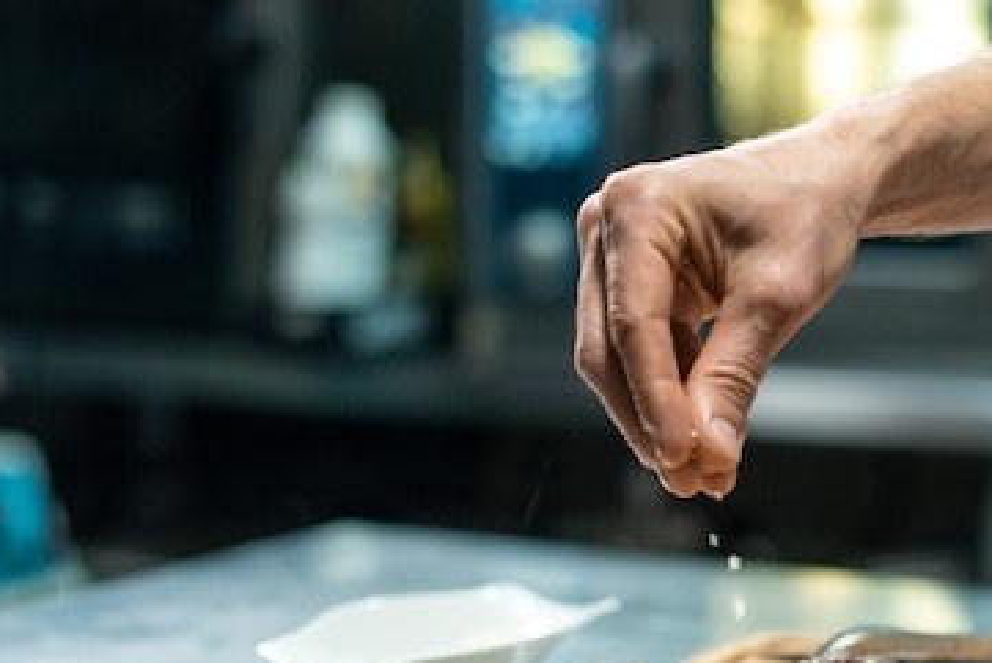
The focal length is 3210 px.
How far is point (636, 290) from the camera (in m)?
1.18
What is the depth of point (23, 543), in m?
2.03
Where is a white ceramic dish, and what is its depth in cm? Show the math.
Position in the image: (432, 645)
Edges: (262, 656), (619, 603)
Size in pixels = √((619 - 262)² + (656 - 603)²) = 361 px
Physical size ≈ 15.8 cm
Depth = focal length · physical size / size in pixels = 3210 · 15.8 / 361 = 140.5 cm
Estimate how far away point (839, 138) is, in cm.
126.3
